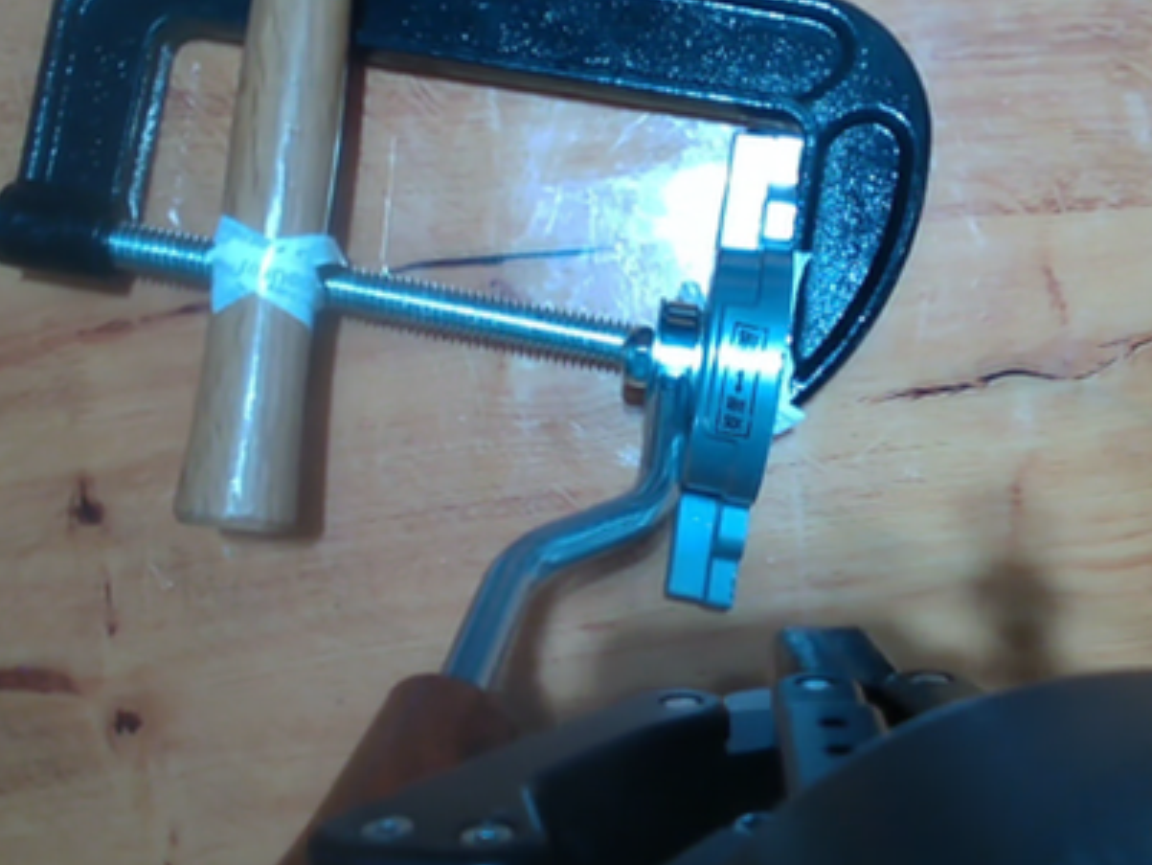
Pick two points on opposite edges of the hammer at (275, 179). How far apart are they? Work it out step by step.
True span ≈ 3.1 cm
Opposite edges: (228, 172), (330, 188)
Apparent span = √((330 - 228)² + (188 - 172)²) = 103 px
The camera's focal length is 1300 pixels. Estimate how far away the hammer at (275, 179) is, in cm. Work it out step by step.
Depth = focal length · true span / apparent span = 1300 · 3.1 / 103 = 39.1 cm
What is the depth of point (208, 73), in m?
0.451
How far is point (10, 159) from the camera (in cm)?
45.3
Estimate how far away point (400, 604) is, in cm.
44.1
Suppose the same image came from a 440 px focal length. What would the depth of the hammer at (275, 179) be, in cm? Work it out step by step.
Depth = focal length · true span / apparent span = 440 · 3.1 / 103 = 13.2 cm
